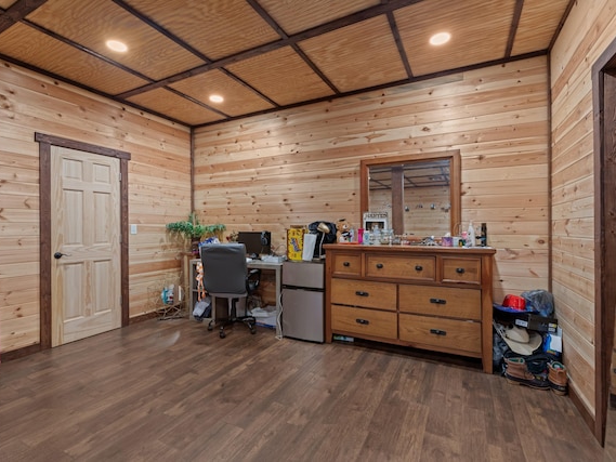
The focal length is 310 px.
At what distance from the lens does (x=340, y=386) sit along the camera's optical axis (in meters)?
2.42

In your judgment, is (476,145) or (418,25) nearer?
(418,25)

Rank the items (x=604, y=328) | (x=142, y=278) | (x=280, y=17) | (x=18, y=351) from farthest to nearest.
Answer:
(x=142, y=278) → (x=18, y=351) → (x=280, y=17) → (x=604, y=328)

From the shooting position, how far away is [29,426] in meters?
1.86

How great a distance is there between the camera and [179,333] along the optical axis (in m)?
3.58

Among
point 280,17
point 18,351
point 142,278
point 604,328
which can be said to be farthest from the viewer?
point 142,278

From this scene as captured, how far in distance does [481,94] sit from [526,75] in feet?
1.24

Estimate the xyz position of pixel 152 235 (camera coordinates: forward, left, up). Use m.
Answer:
(4.22, 2.14, -0.06)

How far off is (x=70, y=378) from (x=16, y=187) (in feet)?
6.09

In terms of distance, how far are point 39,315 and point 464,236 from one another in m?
4.26

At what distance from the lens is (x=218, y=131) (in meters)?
4.68

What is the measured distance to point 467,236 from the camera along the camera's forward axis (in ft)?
10.0

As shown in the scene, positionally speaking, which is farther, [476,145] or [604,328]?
[476,145]

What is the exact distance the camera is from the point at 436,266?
2.84 m

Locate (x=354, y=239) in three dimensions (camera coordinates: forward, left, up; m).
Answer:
(3.65, -0.53, -0.10)

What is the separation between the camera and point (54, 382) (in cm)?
241

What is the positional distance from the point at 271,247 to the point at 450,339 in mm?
2384

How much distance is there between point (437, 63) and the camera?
3.13 m

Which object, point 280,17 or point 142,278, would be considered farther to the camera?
point 142,278

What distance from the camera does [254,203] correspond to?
441 centimetres

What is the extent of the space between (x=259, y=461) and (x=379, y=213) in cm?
261

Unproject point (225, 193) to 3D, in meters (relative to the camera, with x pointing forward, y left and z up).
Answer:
(4.62, 1.23, 0.56)

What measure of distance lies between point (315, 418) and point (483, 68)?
3459 mm
